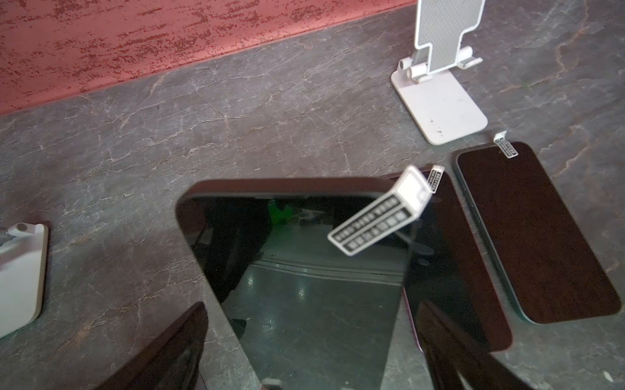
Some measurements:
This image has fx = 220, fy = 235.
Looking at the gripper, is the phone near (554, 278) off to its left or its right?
right

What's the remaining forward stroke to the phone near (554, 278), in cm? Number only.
7

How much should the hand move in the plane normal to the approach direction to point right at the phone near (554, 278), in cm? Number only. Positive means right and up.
20, -5

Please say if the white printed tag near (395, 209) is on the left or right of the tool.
right

